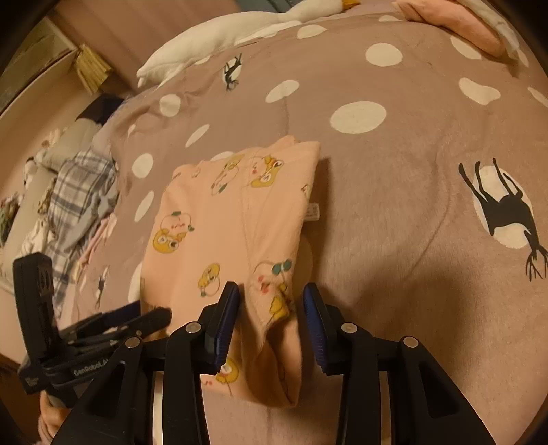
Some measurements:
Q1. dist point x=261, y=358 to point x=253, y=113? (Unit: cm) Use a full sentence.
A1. The straight-line distance between point x=261, y=358 and point x=253, y=113 is 35.5 centimetres.

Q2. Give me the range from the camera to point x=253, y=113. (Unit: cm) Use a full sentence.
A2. Point x=253, y=113 sits 32.0 centimetres from the camera.

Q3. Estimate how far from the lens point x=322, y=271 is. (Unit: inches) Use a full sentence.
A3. The depth of point x=322, y=271 is 5.3 inches.

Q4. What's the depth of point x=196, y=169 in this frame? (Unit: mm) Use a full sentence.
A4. Relative to the camera, point x=196, y=169 sits at a depth of 236 millimetres.

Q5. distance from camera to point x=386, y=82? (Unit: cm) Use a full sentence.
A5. Point x=386, y=82 has a depth from the camera of 20.3 centimetres.

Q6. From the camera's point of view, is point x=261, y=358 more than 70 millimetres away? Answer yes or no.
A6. yes

